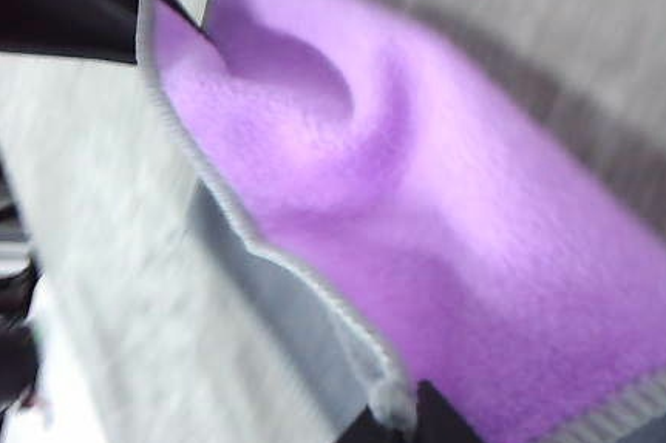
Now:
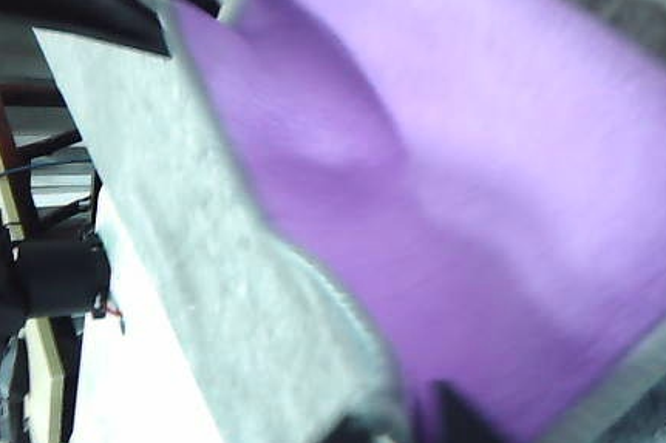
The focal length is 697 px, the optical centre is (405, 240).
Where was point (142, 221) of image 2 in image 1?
[80, 318]
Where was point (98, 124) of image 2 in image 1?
[44, 216]
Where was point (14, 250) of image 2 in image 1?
out of view
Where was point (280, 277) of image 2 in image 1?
[214, 392]
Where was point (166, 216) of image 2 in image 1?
[105, 317]
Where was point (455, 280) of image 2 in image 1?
hidden
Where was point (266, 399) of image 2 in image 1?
out of view
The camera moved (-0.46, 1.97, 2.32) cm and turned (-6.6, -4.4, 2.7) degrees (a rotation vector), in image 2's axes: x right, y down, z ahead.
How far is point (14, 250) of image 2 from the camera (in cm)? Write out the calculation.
In image 1: out of view, so can't triangulate
Depth ≈ 54.5 cm
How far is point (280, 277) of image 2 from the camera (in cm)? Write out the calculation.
In image 1: (214, 392)
Lens distortion: small
Corrected for the turn = (214, 392) rotated by (6.6, 4.4, -2.7) degrees = (279, 315)
Parallax in y = 315 - 277 = 38 px
Pixels from centre = 315 - 240 = 75 px
Depth = (focal length · move down - pixels from centre · move ahead) / parallax = (697 · 1.97 - 75 · 2.32) / 38 = (1373.09 - 174) / 38 = 1199.09 / 38 = 31.6 cm
